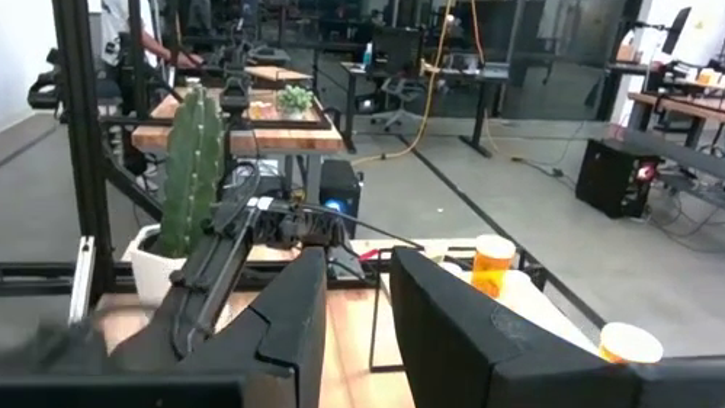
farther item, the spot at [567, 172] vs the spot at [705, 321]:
The spot at [567, 172]
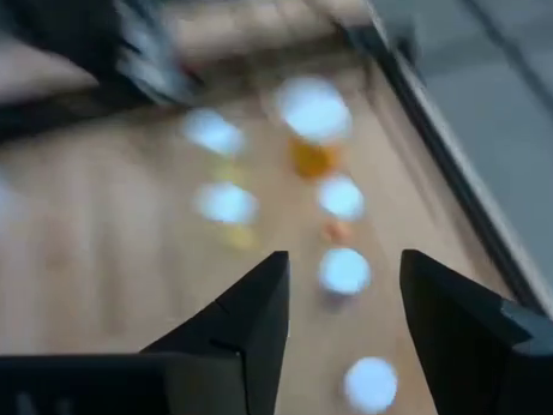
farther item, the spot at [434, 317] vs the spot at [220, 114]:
The spot at [220, 114]
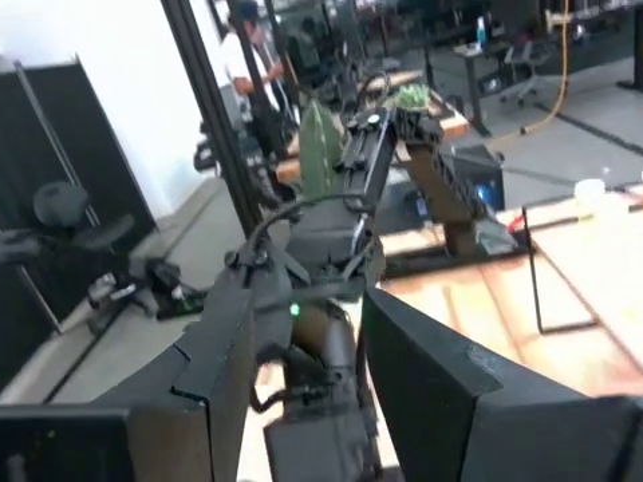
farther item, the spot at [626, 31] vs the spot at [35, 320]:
The spot at [626, 31]
